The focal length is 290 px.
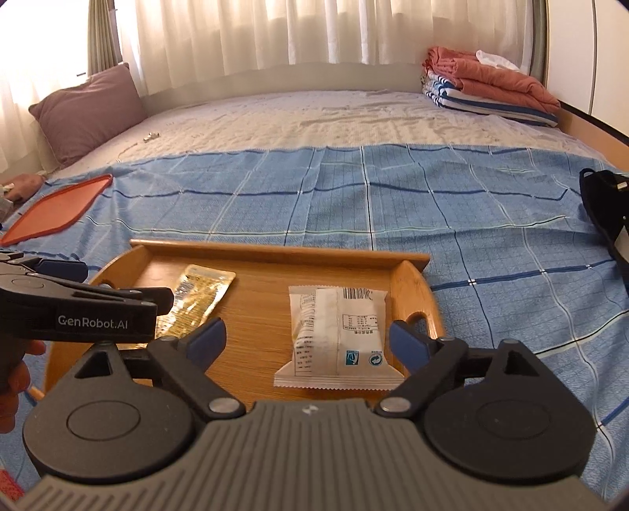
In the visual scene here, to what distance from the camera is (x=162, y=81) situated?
127.7cm

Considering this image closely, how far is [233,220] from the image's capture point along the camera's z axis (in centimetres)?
41.3

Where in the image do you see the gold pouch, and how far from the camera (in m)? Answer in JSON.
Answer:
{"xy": [196, 302], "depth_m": 0.277}

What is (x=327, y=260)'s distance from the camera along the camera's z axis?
0.310 metres

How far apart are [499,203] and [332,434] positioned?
47.3 cm

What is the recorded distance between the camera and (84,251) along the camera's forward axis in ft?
1.227

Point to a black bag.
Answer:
(605,204)

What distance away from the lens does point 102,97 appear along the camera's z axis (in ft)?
3.390

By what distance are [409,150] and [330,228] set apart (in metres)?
0.322

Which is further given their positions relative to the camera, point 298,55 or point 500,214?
point 298,55

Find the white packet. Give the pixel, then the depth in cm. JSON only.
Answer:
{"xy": [338, 334], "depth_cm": 21.0}

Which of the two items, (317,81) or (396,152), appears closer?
(396,152)

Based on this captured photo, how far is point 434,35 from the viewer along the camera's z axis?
3.423 ft

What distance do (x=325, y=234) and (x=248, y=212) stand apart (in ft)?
0.427

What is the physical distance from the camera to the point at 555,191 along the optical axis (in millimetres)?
415

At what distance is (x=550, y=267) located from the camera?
0.911 feet

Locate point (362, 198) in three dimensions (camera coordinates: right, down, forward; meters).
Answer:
(0.075, -0.076, 0.423)

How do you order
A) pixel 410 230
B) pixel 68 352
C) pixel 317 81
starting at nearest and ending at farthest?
pixel 68 352, pixel 410 230, pixel 317 81

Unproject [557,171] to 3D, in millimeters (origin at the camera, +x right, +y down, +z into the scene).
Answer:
(559, -181, 472)

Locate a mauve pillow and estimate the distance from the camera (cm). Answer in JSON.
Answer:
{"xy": [86, 114], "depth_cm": 96.6}

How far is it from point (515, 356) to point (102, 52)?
75.52 inches
